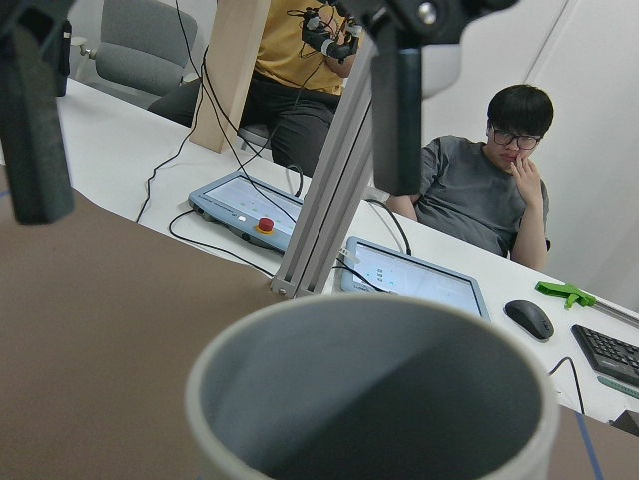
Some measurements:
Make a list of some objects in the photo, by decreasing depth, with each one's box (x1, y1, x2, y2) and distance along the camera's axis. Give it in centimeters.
1. gray office chair: [238, 124, 271, 150]; 159.8 cm
2. black glasses: [493, 127, 541, 150]; 148.4 cm
3. green clamp: [535, 282, 597, 309]; 116.8 cm
4. wooden board: [190, 0, 270, 153]; 109.6 cm
5. black computer mouse: [504, 300, 554, 340]; 97.1 cm
6. black keyboard: [571, 325, 639, 387]; 95.2 cm
7. gray cup: [186, 293, 559, 480]; 14.9 cm

